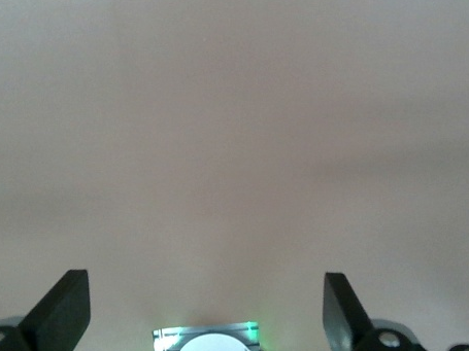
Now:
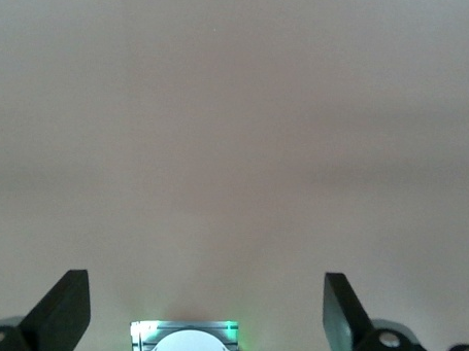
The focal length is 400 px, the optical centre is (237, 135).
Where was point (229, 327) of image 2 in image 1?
[249, 328]
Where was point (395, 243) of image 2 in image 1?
[404, 230]
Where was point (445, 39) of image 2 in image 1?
[430, 25]
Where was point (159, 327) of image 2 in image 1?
[181, 334]
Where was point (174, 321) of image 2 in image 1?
[195, 326]
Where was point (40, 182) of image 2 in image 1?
[53, 202]
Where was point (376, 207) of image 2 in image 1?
[381, 196]
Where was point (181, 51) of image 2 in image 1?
[175, 63]
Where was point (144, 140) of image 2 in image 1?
[148, 152]
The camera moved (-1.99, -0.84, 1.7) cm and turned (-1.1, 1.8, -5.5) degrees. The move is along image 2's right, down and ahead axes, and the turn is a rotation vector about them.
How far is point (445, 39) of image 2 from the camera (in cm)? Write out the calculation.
In image 1: (430, 25)
Lens distortion: small
Without the rotation = (430, 25) rotated by (1.1, -1.8, 5.5) degrees = (426, 37)
Disparity in x = 426 − 445 = -19 px
Pixels from centre = 426 − 237 = 189 px
Depth = (focal length × move right − pixels from centre × move ahead) ÷ disparity = (400 × (-1.99) − 189 × 1.7) ÷ (-19) = (-796 − 321.3) ÷ (-19) = -1117.3 ÷ (-19) = 58.8 cm
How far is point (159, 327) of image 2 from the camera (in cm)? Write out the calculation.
In image 1: (181, 334)
Lens distortion: small
Without the rotation = (181, 334) rotated by (1.1, -1.8, 5.5) degrees = (150, 319)
Disparity in x = 150 − 159 = -9 px, too small to triangulate
Estimated depth ≈ 72.3 cm
